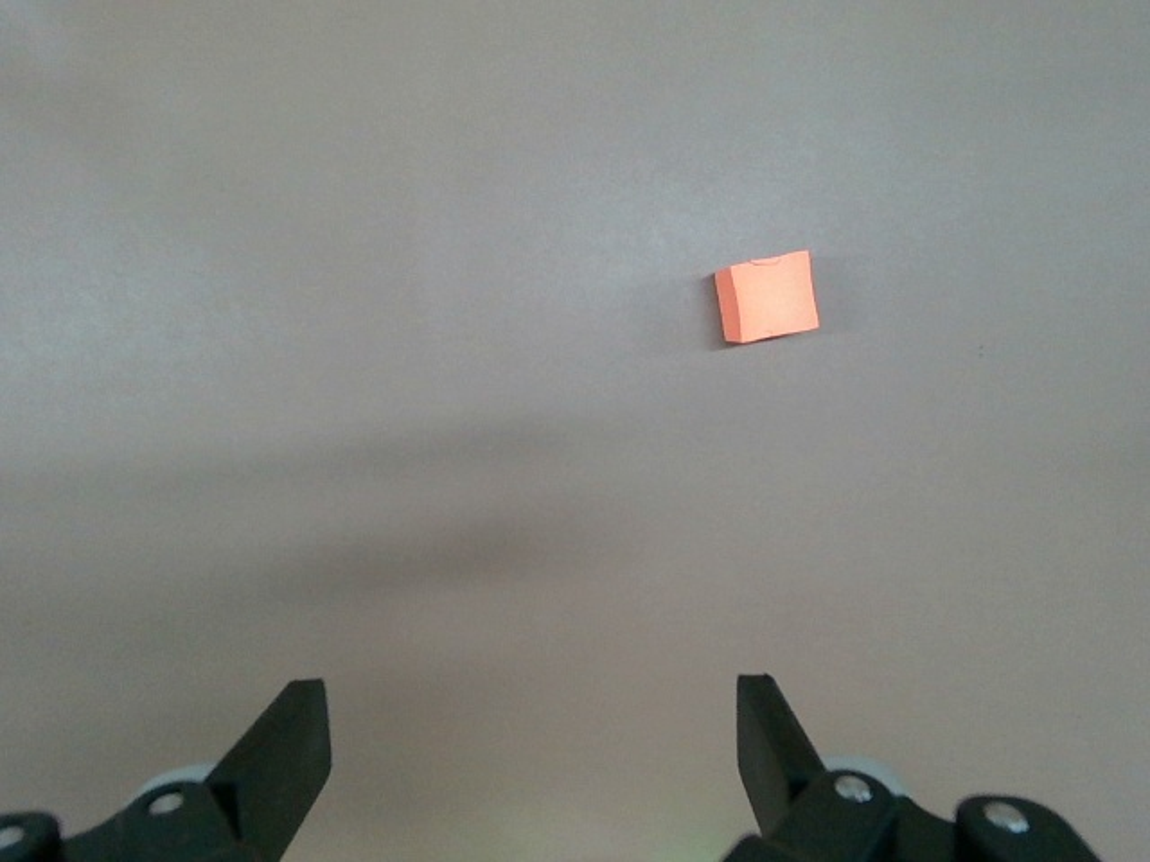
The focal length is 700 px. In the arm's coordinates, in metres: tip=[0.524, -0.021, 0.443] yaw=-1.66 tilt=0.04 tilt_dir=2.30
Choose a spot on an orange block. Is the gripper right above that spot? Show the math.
Orange block: at (764, 295)
Going straight down, the gripper lands at: (576, 428)
Offset right in the image ~ 0.150 m
Offset up in the image ~ 0.109 m
Image right, in the arm's axes = (cos(yaw), sin(yaw)) = (cos(-1.66), sin(-1.66)) = (-0.089, -0.996)
Image up, in the arm's axes = (-sin(yaw), cos(yaw)) = (0.996, -0.089)
Move = offset right * image right + offset up * image up = 0.150 * (-0.089, -0.996) + 0.109 * (0.996, -0.089) = (0.095, -0.159) m
New position = tip + move = (0.524, -0.021) + (0.095, -0.159) = (0.619, -0.180) m
Distance to move = sqrt(0.095**2 + (-0.159)**2) = 0.185 m
Lined up (within 0.02 m)? 0.185 >= 0.02, so no
